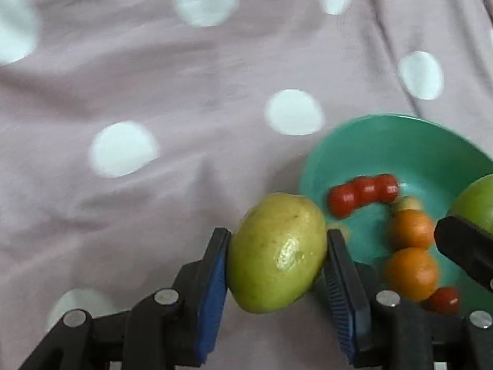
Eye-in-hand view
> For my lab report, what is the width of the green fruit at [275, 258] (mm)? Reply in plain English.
Side to side, the width of the green fruit at [275, 258] is about 32 mm.
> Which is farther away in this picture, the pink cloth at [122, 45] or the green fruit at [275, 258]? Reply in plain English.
Given the pink cloth at [122, 45] and the green fruit at [275, 258], the farther one from the lens is the pink cloth.
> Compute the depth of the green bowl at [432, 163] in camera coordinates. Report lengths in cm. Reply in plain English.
The z-distance from the camera to the green bowl at [432, 163] is 29.4 cm.
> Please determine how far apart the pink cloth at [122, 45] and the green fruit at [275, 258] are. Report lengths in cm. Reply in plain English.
Measured point to point, the pink cloth at [122, 45] and the green fruit at [275, 258] are 25.2 cm apart.
